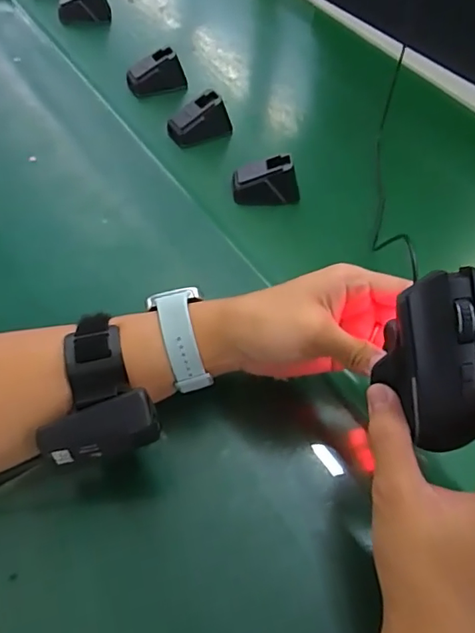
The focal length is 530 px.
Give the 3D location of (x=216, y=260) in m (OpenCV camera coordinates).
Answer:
(-0.019, -0.053, 0.508)

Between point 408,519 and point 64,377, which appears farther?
point 64,377

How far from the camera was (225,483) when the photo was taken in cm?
37.3

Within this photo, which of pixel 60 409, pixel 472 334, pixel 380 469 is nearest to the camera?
pixel 472 334

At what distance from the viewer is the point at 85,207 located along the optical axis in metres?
0.532

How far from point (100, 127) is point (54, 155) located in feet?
0.211

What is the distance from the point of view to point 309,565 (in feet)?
1.110

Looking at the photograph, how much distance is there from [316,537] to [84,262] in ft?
1.022

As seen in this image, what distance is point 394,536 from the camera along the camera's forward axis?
0.264 metres

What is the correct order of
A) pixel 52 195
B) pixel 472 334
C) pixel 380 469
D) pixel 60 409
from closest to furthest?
pixel 472 334, pixel 380 469, pixel 60 409, pixel 52 195

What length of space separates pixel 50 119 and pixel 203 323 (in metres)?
0.401

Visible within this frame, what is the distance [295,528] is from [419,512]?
11.6 centimetres

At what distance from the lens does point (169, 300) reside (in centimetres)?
36.8

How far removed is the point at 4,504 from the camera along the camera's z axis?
0.386 metres

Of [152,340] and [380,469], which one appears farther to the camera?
[152,340]

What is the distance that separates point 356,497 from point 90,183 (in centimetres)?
39.9

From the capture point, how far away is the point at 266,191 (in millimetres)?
532

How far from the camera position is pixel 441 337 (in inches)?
10.15

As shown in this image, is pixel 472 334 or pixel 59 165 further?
pixel 59 165

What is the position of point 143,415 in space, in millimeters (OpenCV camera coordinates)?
(-56, 60, 329)

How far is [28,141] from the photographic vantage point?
0.601m

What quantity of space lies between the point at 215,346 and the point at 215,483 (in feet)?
0.321

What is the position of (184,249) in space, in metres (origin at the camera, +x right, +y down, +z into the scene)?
(-0.049, -0.064, 0.508)
